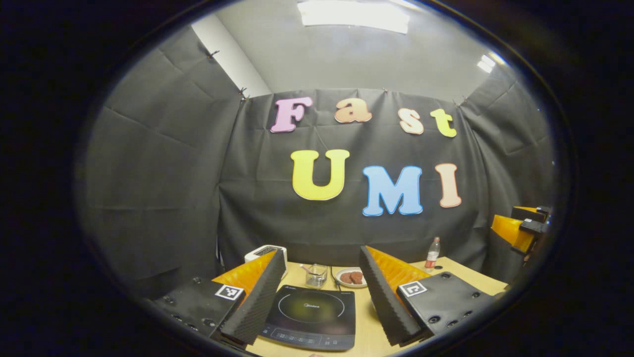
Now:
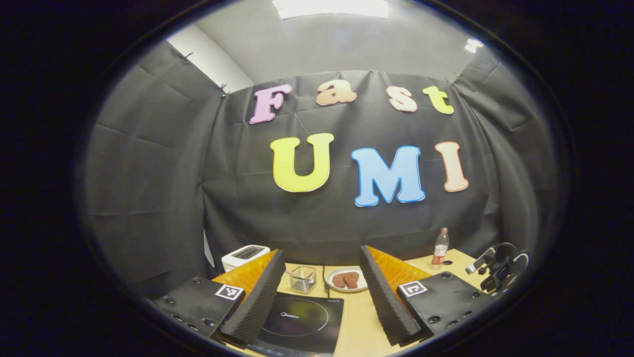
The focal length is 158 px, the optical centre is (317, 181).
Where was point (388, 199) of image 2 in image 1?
[391, 211]
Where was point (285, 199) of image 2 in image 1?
[301, 205]
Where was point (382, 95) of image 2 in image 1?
[394, 117]
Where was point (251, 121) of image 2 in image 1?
[272, 129]
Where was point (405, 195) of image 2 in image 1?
[406, 208]
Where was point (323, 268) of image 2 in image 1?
[330, 268]
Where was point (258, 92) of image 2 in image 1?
[279, 102]
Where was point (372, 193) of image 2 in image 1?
[378, 205]
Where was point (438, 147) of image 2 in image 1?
[437, 167]
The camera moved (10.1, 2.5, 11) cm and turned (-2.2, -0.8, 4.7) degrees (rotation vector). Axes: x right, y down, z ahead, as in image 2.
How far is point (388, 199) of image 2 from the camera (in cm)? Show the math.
Same point in image 1: (391, 211)
Lens distortion: too large to triangulate
Depth by eye ≈ 72.4 cm
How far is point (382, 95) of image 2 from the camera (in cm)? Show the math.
Same point in image 1: (394, 117)
Lens distortion: too large to triangulate
Depth by eye ≈ 82.6 cm
